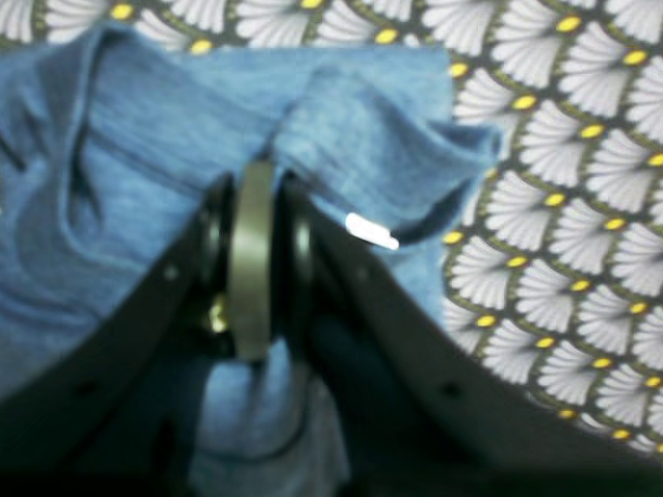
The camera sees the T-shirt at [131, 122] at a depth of 12.6cm.
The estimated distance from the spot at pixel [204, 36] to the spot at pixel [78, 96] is 4.4cm.
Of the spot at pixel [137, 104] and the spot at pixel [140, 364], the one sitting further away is the spot at pixel [137, 104].
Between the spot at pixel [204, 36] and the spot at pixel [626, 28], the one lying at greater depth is the spot at pixel [626, 28].
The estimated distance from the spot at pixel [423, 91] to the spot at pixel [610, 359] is 13.7cm.
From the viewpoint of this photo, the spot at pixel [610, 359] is 20.1cm away.
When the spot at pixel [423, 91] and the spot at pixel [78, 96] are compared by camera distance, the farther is the spot at pixel [423, 91].
